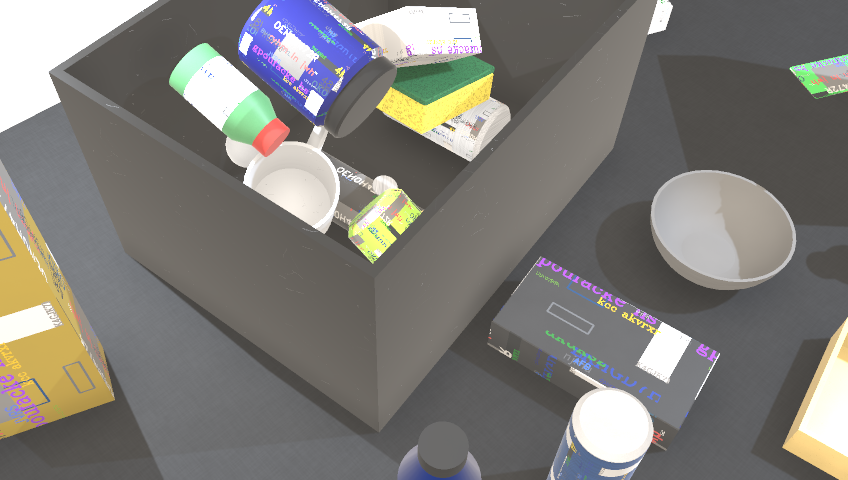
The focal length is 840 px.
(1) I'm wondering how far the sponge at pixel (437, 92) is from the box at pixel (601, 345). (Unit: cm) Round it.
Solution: About 26 cm
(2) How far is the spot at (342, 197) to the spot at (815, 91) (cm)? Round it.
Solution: About 56 cm
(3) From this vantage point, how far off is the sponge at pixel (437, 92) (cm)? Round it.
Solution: About 74 cm
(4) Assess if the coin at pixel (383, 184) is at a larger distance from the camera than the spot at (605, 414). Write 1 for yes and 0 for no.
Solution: 1
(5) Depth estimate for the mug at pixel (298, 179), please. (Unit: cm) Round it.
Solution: About 76 cm
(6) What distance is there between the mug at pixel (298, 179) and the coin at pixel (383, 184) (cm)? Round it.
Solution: About 8 cm
